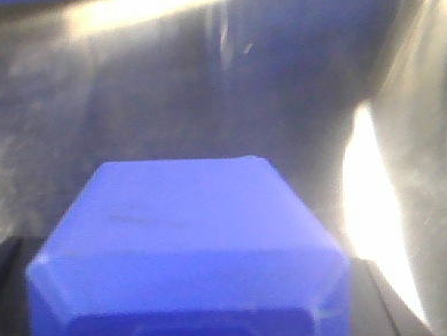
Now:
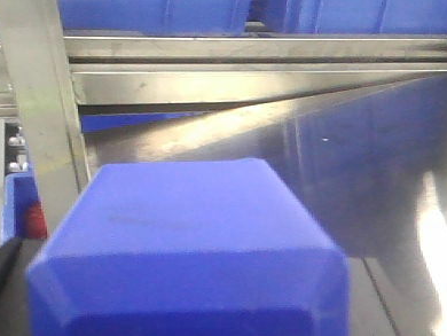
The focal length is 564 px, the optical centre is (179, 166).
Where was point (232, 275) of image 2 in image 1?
moved
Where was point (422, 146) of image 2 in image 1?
[355, 64]
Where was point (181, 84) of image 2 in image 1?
out of view
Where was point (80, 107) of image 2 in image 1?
out of view
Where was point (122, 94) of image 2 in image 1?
out of view
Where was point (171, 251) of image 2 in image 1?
moved
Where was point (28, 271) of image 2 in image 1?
on the gripper
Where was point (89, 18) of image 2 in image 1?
out of view
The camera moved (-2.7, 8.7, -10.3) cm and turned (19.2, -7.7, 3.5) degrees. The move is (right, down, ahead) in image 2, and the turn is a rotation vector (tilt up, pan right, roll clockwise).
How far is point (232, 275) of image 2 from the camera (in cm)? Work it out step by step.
Match in image 1: it moved, so can't triangulate
Depth by eye ≈ 7.0 cm
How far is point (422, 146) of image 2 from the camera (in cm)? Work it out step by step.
Match in image 1: (355, 64)
Lens distortion: small
Corrected for the turn = (355, 64) rotated by (-19.2, 7.7, -3.5) degrees = (440, 241)
Shift in y = 241 - 146 = 95 px
Pixels from centre = 241 - 166 = 75 px
Depth = (focal length * move down - pixels from centre * move ahead) / shift = (564 * 8.7 - 75 * (-10.3)) / 95 = (4906.8 - (-772.5)) / 95 = 5679.3 / 95 = 59.8 cm
